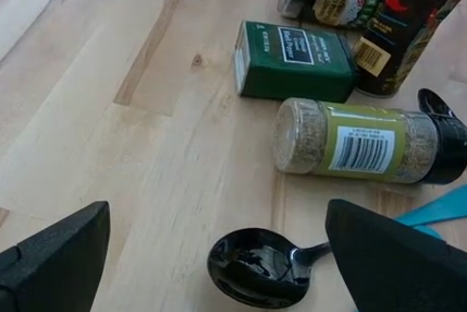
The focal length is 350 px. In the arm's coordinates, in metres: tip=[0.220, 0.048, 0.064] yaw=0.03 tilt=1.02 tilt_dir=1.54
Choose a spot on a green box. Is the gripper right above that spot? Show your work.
Green box: at (294, 62)
Going straight down, the gripper lands at: (193, 294)
Error right in the picture ~ 0.070 m
Error up in the picture ~ 0.148 m
Picture right, in the arm's axes = (cos(yaw), sin(yaw)) = (cos(0.03), sin(0.03)) = (1.000, 0.030)
Picture up, in the arm's axes = (-sin(yaw), cos(yaw)) = (-0.030, 1.000)
Move = error right * picture right + error up * picture up = 0.070 * (1.000, 0.030) + 0.148 * (-0.030, 1.000) = (0.066, 0.150) m
Goal = tip + move = (0.220, 0.048) + (0.066, 0.150) = (0.286, 0.198) m
Distance to move = sqrt(0.066**2 + 0.150**2) = 0.164 m
Lined up (within 0.02 m)? 0.164 >= 0.02, so no
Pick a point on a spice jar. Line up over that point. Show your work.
Spice jar: at (338, 140)
Going straight down, the gripper lands at: (193, 294)
Error right in the picture ~ 0.077 m
Error up in the picture ~ 0.073 m
Picture right, in the arm's axes = (cos(yaw), sin(yaw)) = (cos(0.03), sin(0.03)) = (1.000, 0.030)
Picture up, in the arm's axes = (-sin(yaw), cos(yaw)) = (-0.030, 1.000)
Move = error right * picture right + error up * picture up = 0.077 * (1.000, 0.030) + 0.073 * (-0.030, 1.000) = (0.075, 0.075) m
Goal = tip + move = (0.220, 0.048) + (0.075, 0.075) = (0.295, 0.123) m
Distance to move = sqrt(0.075**2 + 0.075**2) = 0.106 m
Lined up before moving (within 0.02 m)? 0.106 >= 0.02, so no
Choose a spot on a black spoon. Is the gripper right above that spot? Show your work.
Black spoon: at (260, 267)
Going straight down, the gripper lands at: (193, 294)
Error right in the picture ~ 0.028 m
Error up in the picture ~ 0.005 m
Picture right, in the arm's axes = (cos(yaw), sin(yaw)) = (cos(0.03), sin(0.03)) = (1.000, 0.030)
Picture up, in the arm's axes = (-sin(yaw), cos(yaw)) = (-0.030, 1.000)
Move = error right * picture right + error up * picture up = 0.028 * (1.000, 0.030) + 0.005 * (-0.030, 1.000) = (0.028, 0.006) m
Goal = tip + move = (0.220, 0.048) + (0.028, 0.006) = (0.248, 0.054) m
Distance to move = sqrt(0.028**2 + 0.006**2) = 0.029 m
Lined up (within 0.02 m)? 0.029 >= 0.02, so no
